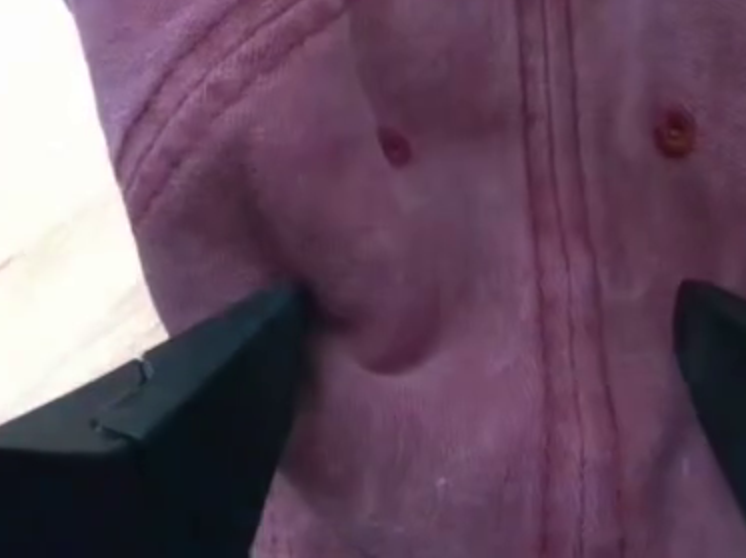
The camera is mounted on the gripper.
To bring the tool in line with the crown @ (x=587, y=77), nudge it right.
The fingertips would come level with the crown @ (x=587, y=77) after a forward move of 1.8cm.
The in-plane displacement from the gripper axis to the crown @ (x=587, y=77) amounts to 1.8cm right and 3.7cm up.
